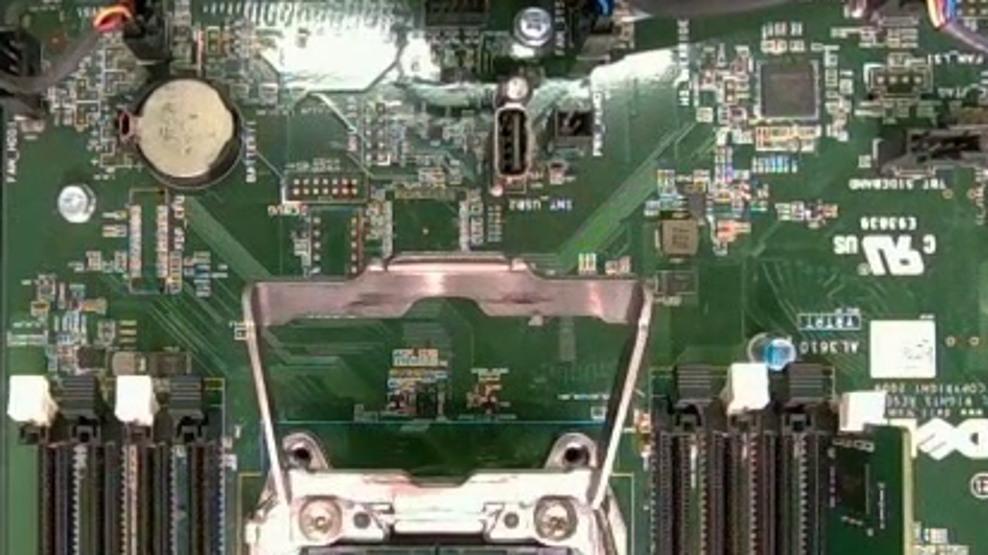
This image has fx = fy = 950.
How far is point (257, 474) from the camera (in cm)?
19.3
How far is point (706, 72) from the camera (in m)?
0.193
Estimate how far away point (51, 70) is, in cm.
18.3
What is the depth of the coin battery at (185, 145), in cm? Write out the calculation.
Physical span ≈ 2.2 cm
Edge pixels: (185, 80), (185, 187)
Span in pixels = 187 − 80 = 107 px
Depth = focal length × physical span ÷ span in pixels = 950 × 2.2 ÷ 107 = 19.5 cm
